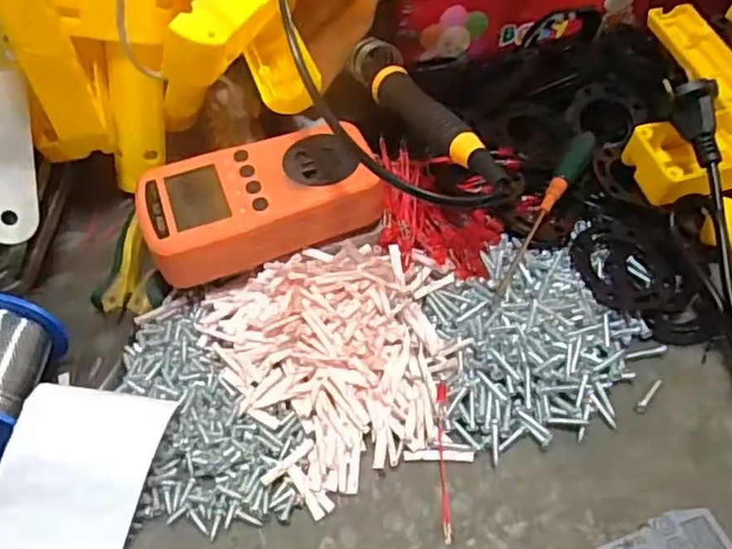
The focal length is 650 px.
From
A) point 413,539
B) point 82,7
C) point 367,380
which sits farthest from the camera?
point 82,7

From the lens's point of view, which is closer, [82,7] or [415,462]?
[415,462]

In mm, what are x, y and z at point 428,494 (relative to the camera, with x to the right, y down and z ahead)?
(29, 104, 308)

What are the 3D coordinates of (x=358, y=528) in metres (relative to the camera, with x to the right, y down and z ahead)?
(-0.004, 0.117, 0.300)

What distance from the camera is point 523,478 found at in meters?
0.313

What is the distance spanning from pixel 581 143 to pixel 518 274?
101 millimetres

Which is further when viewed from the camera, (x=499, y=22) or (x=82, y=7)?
(x=499, y=22)

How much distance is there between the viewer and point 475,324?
34.5 cm

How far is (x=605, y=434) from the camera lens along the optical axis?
1.061 feet

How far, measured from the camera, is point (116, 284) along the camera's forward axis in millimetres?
366

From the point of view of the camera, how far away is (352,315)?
1.148 feet

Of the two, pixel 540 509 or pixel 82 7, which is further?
pixel 82 7

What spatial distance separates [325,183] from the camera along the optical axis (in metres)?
0.346

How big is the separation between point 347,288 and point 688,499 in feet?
0.641

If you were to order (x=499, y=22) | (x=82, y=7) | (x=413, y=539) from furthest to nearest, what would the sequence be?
(x=499, y=22) → (x=82, y=7) → (x=413, y=539)

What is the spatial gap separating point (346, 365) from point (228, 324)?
0.066m

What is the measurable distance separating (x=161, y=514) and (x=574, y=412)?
8.06 inches

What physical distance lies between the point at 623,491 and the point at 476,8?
318 millimetres

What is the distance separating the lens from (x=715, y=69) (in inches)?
17.29

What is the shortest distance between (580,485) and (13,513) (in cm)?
25.7

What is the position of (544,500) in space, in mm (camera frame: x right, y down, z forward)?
(84, 106, 306)

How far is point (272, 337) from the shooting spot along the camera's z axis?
1.115ft

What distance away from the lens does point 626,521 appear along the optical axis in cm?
29.8
